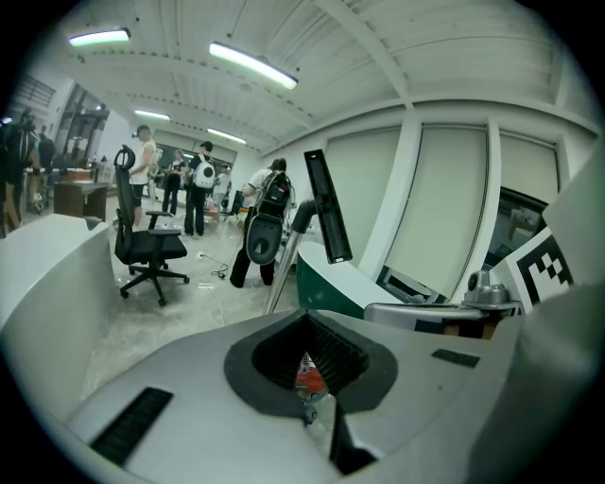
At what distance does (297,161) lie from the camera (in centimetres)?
308.1

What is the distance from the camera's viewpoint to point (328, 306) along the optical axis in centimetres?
104.3

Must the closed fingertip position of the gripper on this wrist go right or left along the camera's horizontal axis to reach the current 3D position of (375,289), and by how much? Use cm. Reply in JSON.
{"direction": "right", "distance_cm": 67.5}

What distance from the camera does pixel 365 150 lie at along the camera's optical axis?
1890 mm

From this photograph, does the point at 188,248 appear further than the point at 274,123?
No

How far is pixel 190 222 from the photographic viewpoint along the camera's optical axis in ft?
7.017

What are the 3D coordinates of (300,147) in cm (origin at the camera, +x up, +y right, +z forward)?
(219.4, -11.2, 308.9)

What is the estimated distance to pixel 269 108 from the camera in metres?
2.308

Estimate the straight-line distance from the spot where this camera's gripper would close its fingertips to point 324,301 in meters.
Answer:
1.062

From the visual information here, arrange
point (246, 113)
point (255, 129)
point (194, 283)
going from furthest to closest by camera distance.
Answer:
point (255, 129) > point (246, 113) > point (194, 283)

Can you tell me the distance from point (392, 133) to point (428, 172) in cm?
83.8

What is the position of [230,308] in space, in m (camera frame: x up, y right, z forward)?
(-0.616, -0.660, 1.110)

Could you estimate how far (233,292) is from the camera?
1.318m

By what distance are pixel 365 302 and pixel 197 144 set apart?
613.9 centimetres

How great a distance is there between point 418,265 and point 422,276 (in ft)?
0.401

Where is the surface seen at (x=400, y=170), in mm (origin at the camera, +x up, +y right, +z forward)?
(755, 1048, 1311)

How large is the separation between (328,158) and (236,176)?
3.398 meters

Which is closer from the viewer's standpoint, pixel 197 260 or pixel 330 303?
pixel 330 303

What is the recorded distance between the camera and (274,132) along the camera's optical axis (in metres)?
3.461

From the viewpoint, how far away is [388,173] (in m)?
1.590

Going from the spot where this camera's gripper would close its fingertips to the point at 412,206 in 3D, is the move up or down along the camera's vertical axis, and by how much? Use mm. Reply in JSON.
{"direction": "up", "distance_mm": 412}

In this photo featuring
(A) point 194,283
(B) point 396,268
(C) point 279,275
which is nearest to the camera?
(C) point 279,275

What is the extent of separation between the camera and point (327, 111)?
2066mm

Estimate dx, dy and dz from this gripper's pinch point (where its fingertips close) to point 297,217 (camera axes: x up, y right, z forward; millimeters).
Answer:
(101, -24, 202)

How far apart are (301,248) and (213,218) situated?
9.207 feet

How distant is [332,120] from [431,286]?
9.366ft

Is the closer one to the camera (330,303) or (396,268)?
(330,303)
